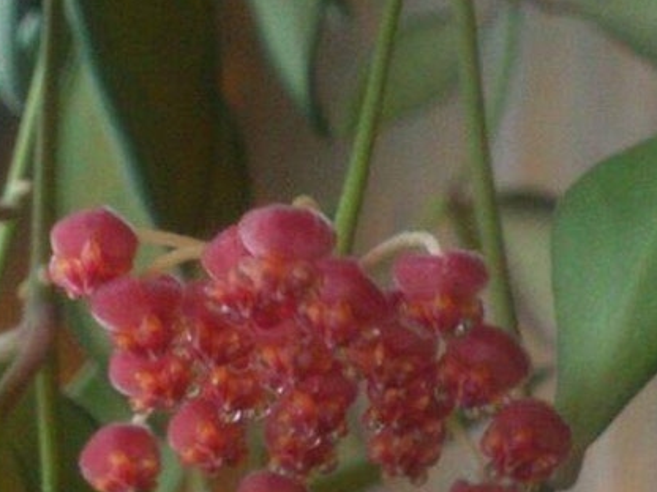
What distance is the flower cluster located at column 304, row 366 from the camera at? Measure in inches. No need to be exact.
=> 7
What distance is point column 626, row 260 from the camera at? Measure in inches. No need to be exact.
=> 8
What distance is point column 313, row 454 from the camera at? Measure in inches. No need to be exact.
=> 8
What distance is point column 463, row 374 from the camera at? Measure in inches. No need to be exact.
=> 8
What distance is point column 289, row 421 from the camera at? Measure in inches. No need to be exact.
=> 8
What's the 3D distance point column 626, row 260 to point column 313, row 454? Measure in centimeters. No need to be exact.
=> 3
